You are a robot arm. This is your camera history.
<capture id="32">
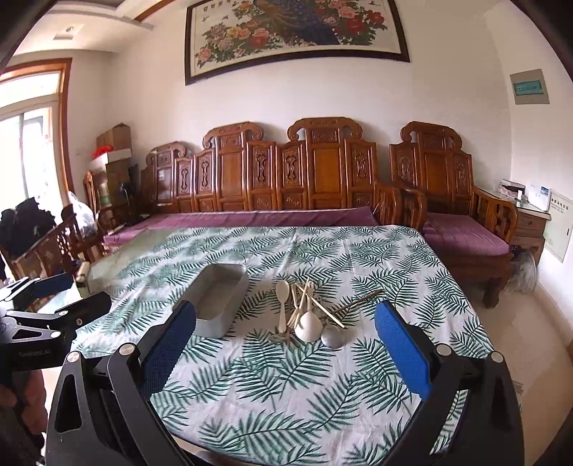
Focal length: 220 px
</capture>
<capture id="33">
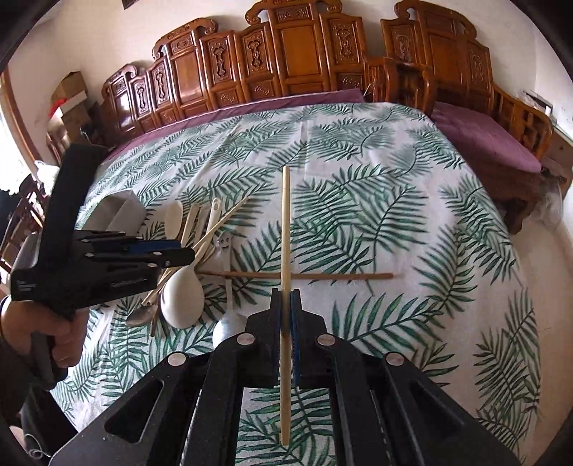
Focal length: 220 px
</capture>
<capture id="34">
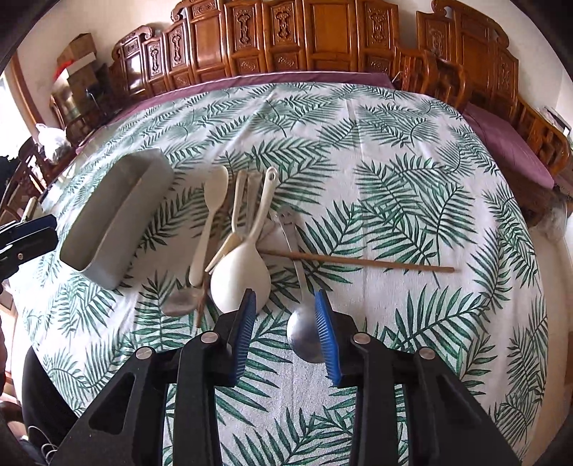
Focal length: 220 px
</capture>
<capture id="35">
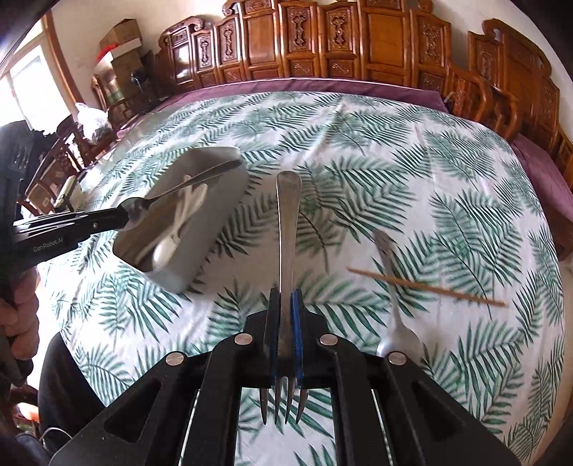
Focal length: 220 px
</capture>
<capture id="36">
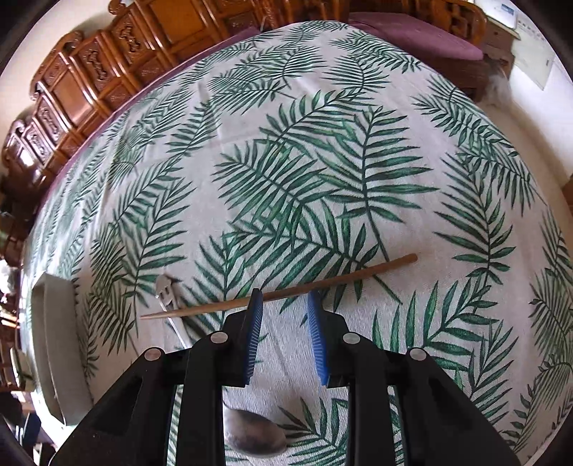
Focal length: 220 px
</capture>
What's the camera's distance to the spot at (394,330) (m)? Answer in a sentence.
From the viewpoint of this photo, the spot at (394,330) is 0.110 meters away.

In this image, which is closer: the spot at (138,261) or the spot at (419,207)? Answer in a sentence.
Between the spot at (138,261) and the spot at (419,207), the one that comes first in depth is the spot at (419,207).

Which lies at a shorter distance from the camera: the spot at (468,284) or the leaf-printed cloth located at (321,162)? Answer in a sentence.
Weighing the spot at (468,284) against the leaf-printed cloth located at (321,162) for camera distance, the nearer is the spot at (468,284).

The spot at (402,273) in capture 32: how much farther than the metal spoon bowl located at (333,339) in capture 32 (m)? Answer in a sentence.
Behind the metal spoon bowl located at (333,339) in capture 32, at a greater camera distance, sits the spot at (402,273) in capture 32, by 0.170 meters.

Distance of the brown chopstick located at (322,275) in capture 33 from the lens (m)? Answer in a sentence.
The brown chopstick located at (322,275) in capture 33 is at a depth of 0.204 meters.

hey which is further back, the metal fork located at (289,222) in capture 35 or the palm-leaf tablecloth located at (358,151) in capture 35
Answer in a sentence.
Of the metal fork located at (289,222) in capture 35 and the palm-leaf tablecloth located at (358,151) in capture 35, the camera is farther from the palm-leaf tablecloth.

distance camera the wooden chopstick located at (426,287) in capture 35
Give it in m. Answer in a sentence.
The depth of the wooden chopstick located at (426,287) in capture 35 is 0.191 meters.

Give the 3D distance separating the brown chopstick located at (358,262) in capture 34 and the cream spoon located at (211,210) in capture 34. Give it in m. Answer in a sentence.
Measured in 3D, the distance from the brown chopstick located at (358,262) in capture 34 to the cream spoon located at (211,210) in capture 34 is 0.171 meters.

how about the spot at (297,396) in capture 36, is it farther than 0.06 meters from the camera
yes

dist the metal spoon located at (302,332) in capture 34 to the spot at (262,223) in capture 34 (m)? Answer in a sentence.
In the real scene, the metal spoon located at (302,332) in capture 34 and the spot at (262,223) in capture 34 are separated by 0.118 meters, point to point.

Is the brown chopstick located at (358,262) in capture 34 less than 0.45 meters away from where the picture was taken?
yes

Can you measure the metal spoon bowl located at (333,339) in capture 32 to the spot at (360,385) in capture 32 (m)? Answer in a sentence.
The spot at (360,385) in capture 32 lies at a distance from the metal spoon bowl located at (333,339) in capture 32 of about 0.107 meters.

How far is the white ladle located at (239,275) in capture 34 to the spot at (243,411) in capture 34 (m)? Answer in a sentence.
Going straight from the white ladle located at (239,275) in capture 34 to the spot at (243,411) in capture 34 covers 0.115 meters.

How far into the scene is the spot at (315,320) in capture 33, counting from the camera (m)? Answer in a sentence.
The spot at (315,320) in capture 33 lies at roughly 0.094 meters from the camera.

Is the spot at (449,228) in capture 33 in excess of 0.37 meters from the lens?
no

